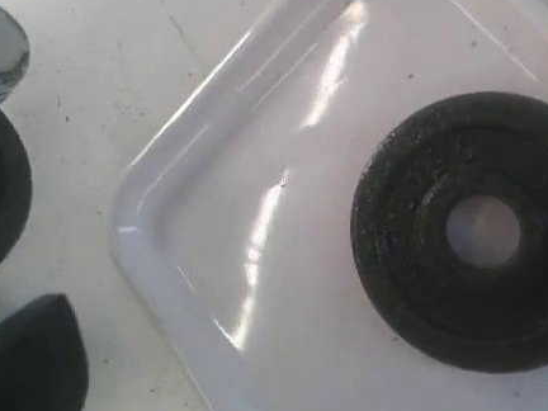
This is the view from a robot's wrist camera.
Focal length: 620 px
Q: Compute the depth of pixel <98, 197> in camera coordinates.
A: about 12.1 inches
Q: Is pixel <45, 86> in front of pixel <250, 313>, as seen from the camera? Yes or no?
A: no
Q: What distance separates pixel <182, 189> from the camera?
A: about 11.2 inches
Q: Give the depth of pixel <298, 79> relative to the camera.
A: about 10.2 inches
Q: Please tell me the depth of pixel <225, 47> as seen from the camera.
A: about 11.0 inches
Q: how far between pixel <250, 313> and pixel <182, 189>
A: about 2.5 inches
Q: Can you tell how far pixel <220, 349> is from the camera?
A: about 10.6 inches
